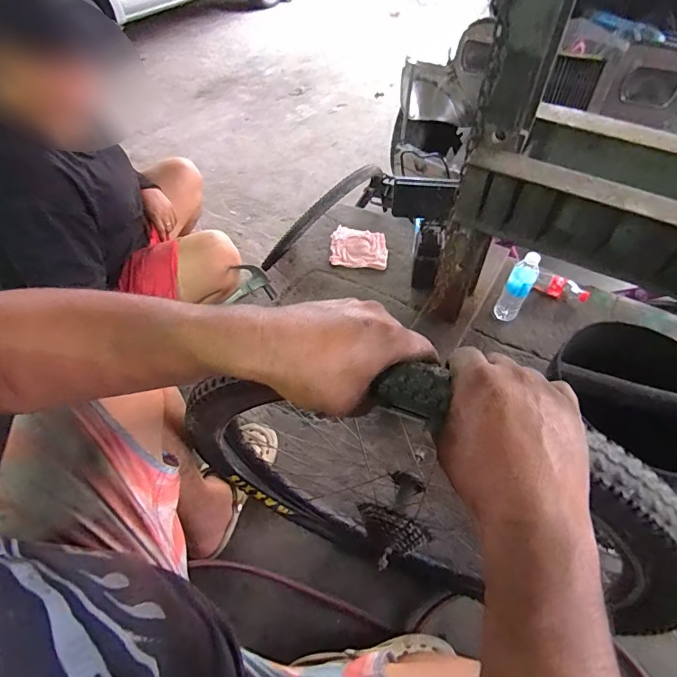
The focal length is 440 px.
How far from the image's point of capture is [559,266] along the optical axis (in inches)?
56.99

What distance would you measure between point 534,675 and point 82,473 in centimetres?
45.5

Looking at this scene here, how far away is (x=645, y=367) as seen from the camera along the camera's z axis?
2.635 ft

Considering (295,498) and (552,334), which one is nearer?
(295,498)

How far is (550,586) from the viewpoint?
0.737 ft

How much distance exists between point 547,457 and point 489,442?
0.109 feet

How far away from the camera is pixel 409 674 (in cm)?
41.2

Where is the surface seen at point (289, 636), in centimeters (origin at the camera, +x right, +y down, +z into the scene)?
(-8.5, 52.1, 77.3)

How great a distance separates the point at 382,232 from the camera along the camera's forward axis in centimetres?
141.0

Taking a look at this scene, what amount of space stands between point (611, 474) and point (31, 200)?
1028 millimetres

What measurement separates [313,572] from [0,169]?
95.7 centimetres

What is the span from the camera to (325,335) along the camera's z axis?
0.313 meters

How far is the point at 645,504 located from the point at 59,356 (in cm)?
44.3

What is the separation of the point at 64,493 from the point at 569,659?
1.559 ft

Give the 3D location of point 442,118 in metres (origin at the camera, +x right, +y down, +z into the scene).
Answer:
(0.586, -1.242, 2.453)

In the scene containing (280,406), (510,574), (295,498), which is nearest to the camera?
(510,574)

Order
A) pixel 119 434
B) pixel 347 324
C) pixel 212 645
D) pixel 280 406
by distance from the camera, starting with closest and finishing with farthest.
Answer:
pixel 347 324, pixel 212 645, pixel 119 434, pixel 280 406

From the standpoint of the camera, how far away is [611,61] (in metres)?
1.930

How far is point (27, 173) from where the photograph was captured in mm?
843

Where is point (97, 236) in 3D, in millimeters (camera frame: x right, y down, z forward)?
(-517, -219, 948)

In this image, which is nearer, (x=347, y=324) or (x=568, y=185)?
(x=347, y=324)

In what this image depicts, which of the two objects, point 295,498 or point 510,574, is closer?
point 510,574

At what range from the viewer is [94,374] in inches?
12.47
